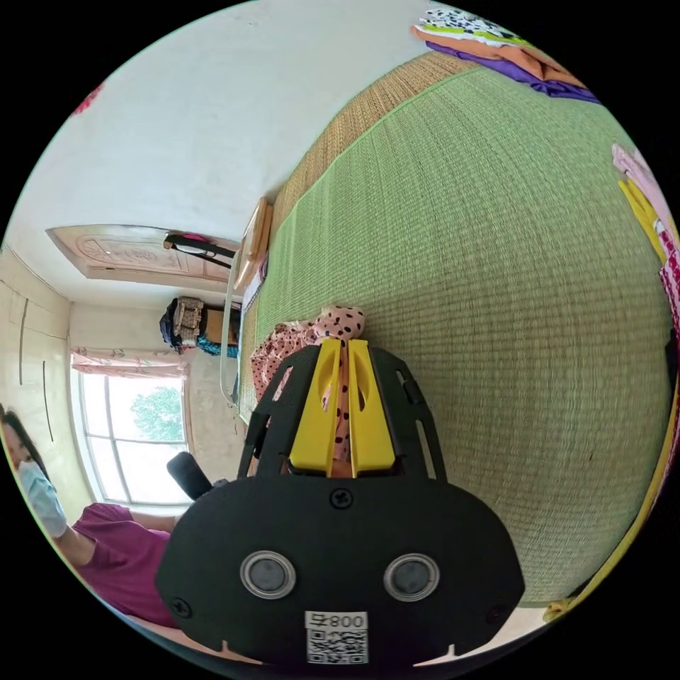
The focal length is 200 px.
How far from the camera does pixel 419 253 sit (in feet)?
0.639

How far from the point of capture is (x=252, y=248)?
669mm

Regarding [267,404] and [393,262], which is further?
[393,262]

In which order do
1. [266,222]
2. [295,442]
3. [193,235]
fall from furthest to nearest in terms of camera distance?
[193,235] > [266,222] > [295,442]

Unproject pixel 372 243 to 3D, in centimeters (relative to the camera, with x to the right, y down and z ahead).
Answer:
(4.1, -14.3, 25.6)

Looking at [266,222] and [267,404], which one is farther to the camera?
[266,222]

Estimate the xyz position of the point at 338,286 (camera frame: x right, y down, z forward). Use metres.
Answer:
(-0.008, -0.096, 0.316)

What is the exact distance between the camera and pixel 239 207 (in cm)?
76.5

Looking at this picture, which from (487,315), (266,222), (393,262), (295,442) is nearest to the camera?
(295,442)

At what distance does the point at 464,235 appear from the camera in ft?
0.500

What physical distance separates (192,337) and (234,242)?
1.414 metres

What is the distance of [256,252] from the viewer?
0.681 m

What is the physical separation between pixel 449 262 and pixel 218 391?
3.315m

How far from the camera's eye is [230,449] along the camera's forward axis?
270.4cm

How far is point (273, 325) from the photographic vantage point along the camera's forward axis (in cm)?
56.6

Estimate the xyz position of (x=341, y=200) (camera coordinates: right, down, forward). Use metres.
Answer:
(-0.004, -0.276, 0.322)

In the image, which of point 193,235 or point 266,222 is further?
point 193,235

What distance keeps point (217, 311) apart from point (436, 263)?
263.6 cm

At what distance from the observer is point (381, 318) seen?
0.236 meters

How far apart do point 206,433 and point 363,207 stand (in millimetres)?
3487

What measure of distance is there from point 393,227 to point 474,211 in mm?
107

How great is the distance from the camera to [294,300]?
45.3 cm

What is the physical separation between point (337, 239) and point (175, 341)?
2.302 meters
